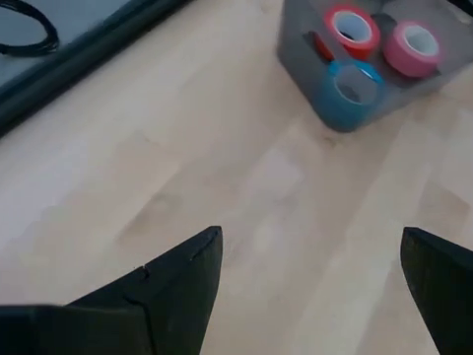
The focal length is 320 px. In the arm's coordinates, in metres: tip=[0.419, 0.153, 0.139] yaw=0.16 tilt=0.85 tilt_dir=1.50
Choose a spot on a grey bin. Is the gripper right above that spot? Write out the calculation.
Grey bin: pixel (306, 69)
Going straight down, the gripper lands at: (246, 291)
Gap right in the image ≈ 0.040 m
Gap up in the image ≈ 0.188 m
Image right, in the arm's axes = (cos(yaw), sin(yaw)) = (cos(0.16), sin(0.16)) = (0.987, 0.159)
Image up, in the arm's axes = (-sin(yaw), cos(yaw)) = (-0.159, 0.987)
Move = gap right · image right + gap up · image up = 0.040 · (0.987, 0.159) + 0.188 · (-0.159, 0.987) = (0.010, 0.192) m
Target = tip + move = (0.419, 0.153) + (0.010, 0.192) = (0.429, 0.345) m
Distance to move = √(0.010² + 0.192²) = 0.192 m
Lined up (within 0.02 m)? 0.192 ≥ 0.02, so no
